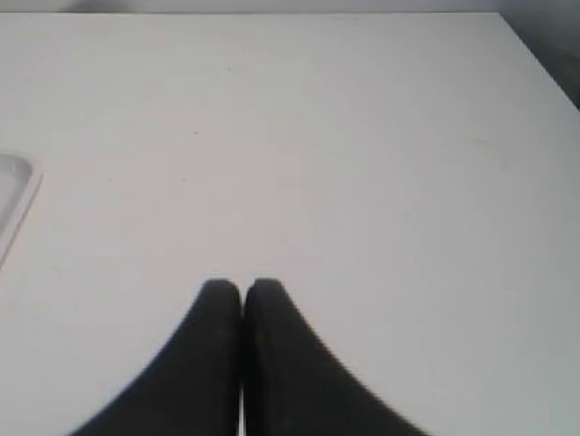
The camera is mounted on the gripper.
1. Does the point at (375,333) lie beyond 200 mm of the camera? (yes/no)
Yes
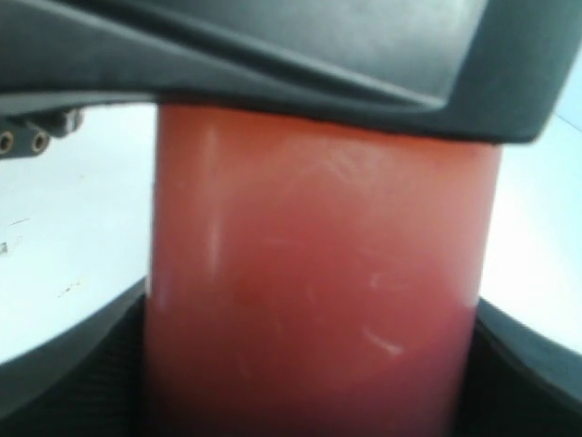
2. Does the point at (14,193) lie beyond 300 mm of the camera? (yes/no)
Yes
